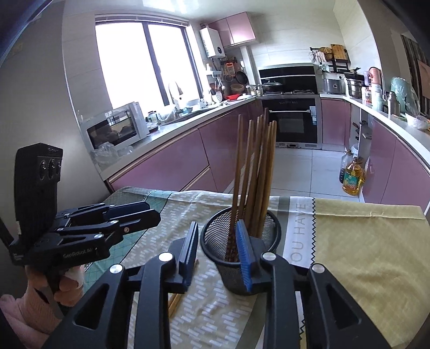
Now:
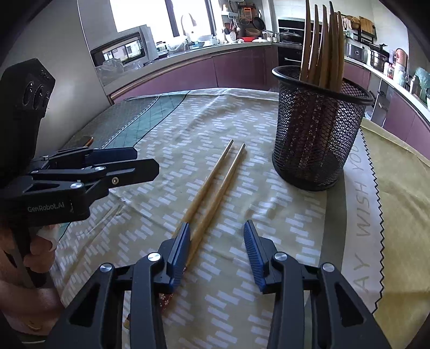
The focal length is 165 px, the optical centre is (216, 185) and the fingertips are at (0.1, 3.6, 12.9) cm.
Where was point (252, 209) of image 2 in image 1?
[202, 308]
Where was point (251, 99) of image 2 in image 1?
[216, 206]
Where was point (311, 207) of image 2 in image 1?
[241, 307]
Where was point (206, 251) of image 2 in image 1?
[175, 329]
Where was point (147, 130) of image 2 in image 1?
[139, 236]
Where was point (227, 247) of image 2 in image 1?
[186, 328]
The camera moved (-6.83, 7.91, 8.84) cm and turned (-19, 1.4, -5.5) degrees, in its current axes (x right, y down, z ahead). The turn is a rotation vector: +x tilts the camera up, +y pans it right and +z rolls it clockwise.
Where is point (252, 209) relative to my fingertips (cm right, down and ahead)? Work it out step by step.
In image 1: (202, 308)
Lens distortion: too large to triangulate
Estimated depth ≈ 13.7 cm
Right of the camera = (x - centre x) * depth / focal length = (252 - 216) * 13.7 / 165 = 3.0 cm
Down from the camera = (y - centre y) * depth / focal length = (209 - 185) * 13.7 / 165 = 2.0 cm
Offset = (right, down, depth) - fingertips = (3.0, 2.0, 13.7) - (0.1, 3.6, 12.9) = (2.9, -1.6, 0.8) cm
Between the fingers? maybe
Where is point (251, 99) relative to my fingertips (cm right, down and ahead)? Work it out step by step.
In image 1: (216, 206)
Lens distortion: too large to triangulate
Estimated depth ≈ 25.8 cm
Right of the camera ≈ 6.2 cm
Down from the camera ≈ -15.2 cm
Offset = (right, down, depth) - fingertips = (6.2, -15.2, 25.8) - (0.1, 3.6, 12.9) = (6.1, -18.8, 12.9) cm
Between the fingers? no
